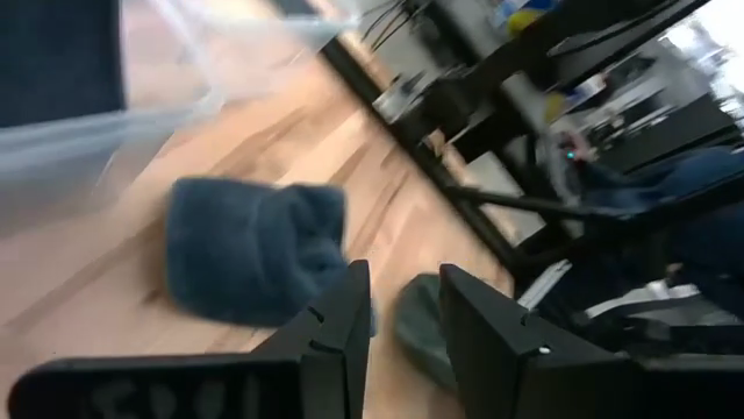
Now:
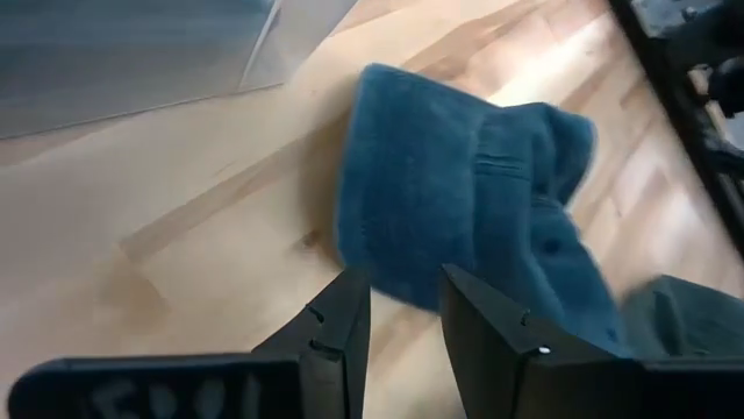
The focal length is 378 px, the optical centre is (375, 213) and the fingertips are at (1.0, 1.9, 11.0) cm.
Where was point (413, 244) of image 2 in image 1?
[221, 283]
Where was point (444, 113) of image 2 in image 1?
[232, 202]
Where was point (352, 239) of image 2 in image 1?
[181, 289]
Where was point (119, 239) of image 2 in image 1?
[6, 321]
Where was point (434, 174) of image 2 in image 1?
[228, 240]
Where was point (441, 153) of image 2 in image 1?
[230, 227]
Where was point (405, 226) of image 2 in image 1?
[213, 273]
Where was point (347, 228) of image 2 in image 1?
[175, 283]
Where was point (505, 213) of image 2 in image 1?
[278, 253]
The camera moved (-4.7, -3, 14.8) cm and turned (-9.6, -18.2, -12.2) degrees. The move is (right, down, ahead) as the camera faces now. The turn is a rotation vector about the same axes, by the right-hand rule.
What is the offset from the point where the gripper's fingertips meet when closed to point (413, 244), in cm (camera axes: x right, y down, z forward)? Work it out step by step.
In image 1: (221, 283)
Lens distortion: small
Corrected for the turn = (221, 283) rotated by (9.6, 18.2, 12.2) degrees = (345, 197)
Parallax in x = 345 − 413 = -68 px
Pixels from centre = 345 − 375 = -30 px
Depth = (focal length × move right − pixels from centre × move ahead) ÷ parallax = (378 × (-4.7) − (-30) × 14.8) ÷ (-68) = (-1776.6 − (-444)) ÷ (-68) = -1332.6 ÷ (-68) = 19.6 cm
Right of the camera = (x − centre x) × depth ÷ focal length = (413 − 375) × 19.6 ÷ 378 = 2.0 cm
Down from the camera = (y − centre y) × depth ÷ focal length = (244 − 213) × 19.6 ÷ 378 = 1.6 cm
From the fingertips = (right, down, depth) − fingertips = (2.0, 1.6, 19.6) − (1.0, 1.9, 11.0) = (1.0, -0.3, 8.6) cm
Is that point where the fingertips would close? no
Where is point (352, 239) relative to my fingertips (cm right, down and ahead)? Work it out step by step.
In image 1: (181, 289)
Lens distortion: small
Corrected for the turn = (181, 289) rotated by (9.6, 18.2, 12.2) degrees = (312, 194)
Parallax in y = 194 − 239 = -45 px
Pixels from centre = 194 − 213 = -19 px
Depth = (focal length × move down − pixels from centre × move ahead) ÷ parallax = (378 × (-3) − (-19) × 14.8) ÷ (-45) = (-1134 − (-281.2)) ÷ (-45) = -852.8 ÷ (-45) = 19.0 cm
Right of the camera = (x − centre x) × depth ÷ focal length = (352 − 375) × 19.0 ÷ 378 = -1.2 cm
Down from the camera = (y − centre y) × depth ÷ focal length = (239 − 213) × 19.0 ÷ 378 = 1.3 cm
From the fingertips = (right, down, depth) − fingertips = (-1.2, 1.3, 19.0) − (1.0, 1.9, 11.0) = (-2.2, -0.6, 8.0) cm
Is that point where the fingertips would close? no
